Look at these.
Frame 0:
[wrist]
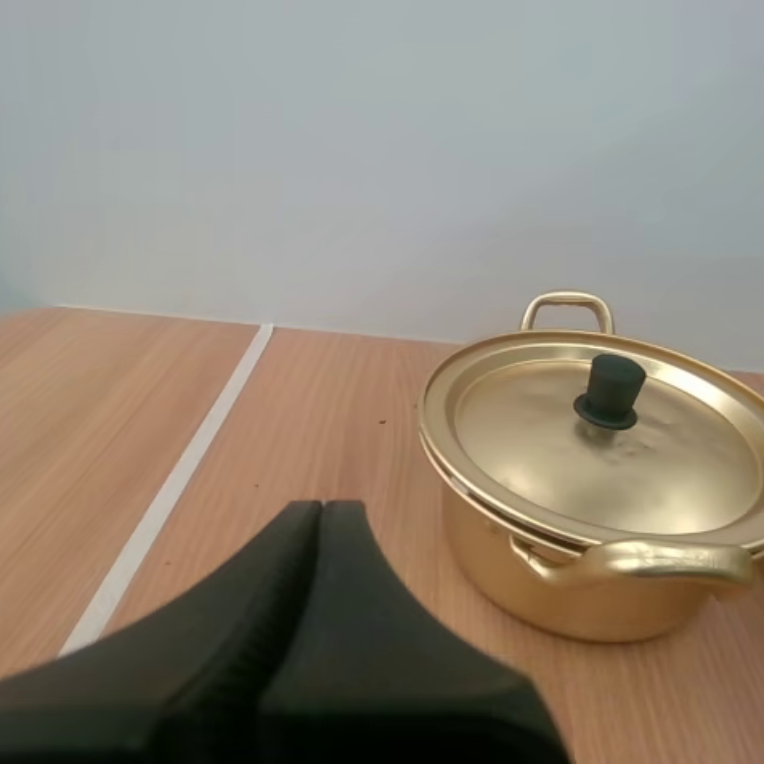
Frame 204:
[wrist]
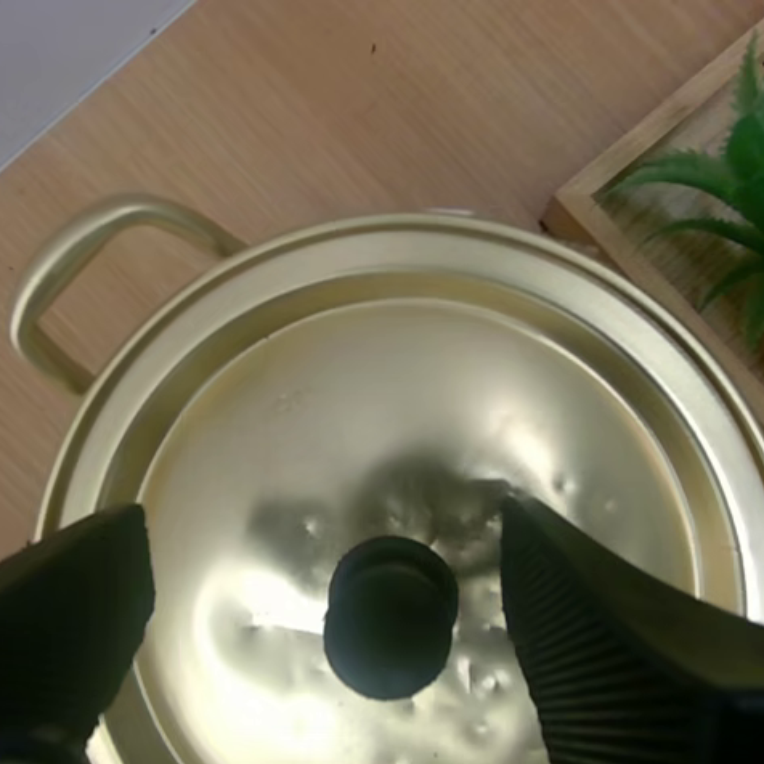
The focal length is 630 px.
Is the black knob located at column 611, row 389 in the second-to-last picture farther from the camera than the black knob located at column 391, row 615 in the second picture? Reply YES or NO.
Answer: YES.
